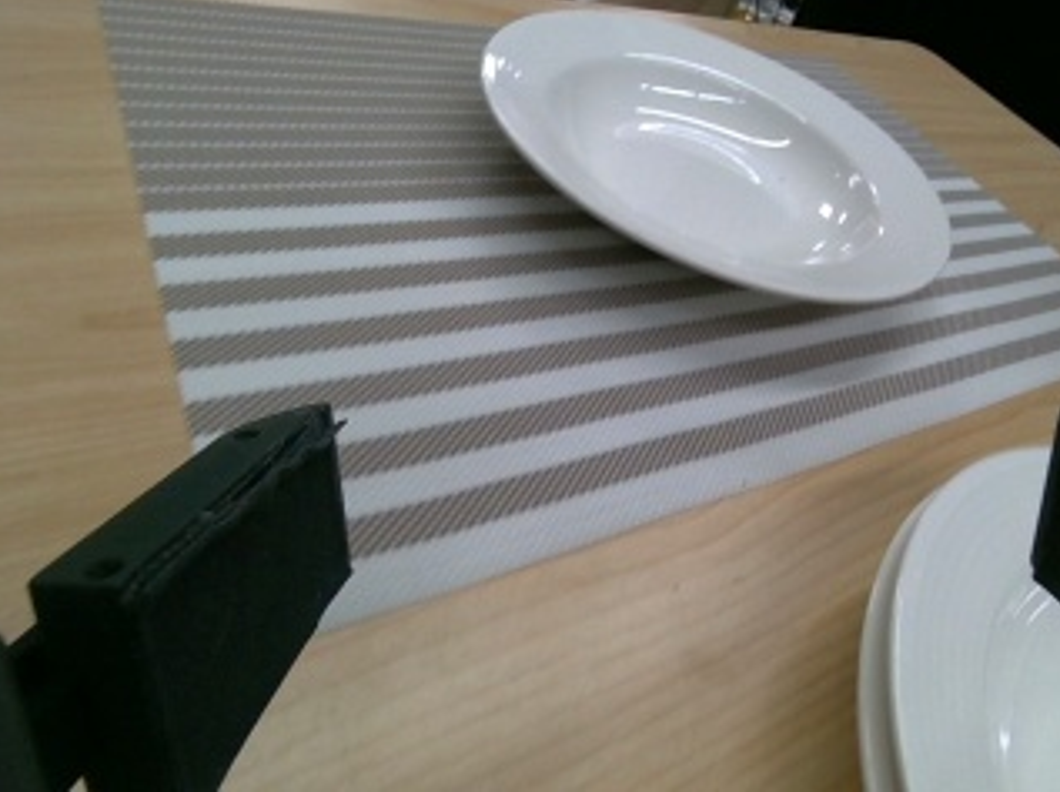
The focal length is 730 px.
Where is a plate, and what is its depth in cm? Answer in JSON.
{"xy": [710, 152], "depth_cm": 35.6}
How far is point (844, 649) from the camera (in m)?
0.198
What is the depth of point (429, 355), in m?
0.221
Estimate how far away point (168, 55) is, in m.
0.280
